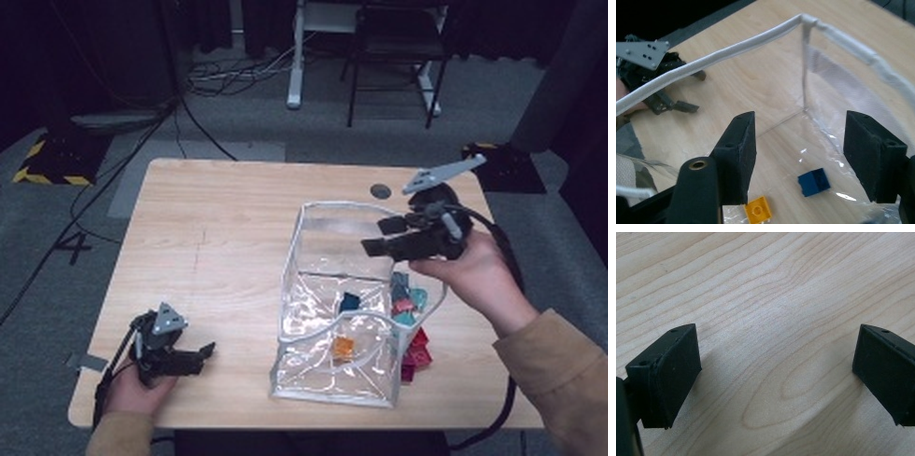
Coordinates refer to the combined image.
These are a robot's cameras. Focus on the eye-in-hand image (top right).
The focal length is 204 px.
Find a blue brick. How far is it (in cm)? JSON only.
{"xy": [814, 181], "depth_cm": 28.6}
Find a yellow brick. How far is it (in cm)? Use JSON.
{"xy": [758, 208], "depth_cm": 28.7}
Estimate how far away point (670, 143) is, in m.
0.371
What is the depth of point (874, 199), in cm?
7.4
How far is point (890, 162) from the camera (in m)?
0.069
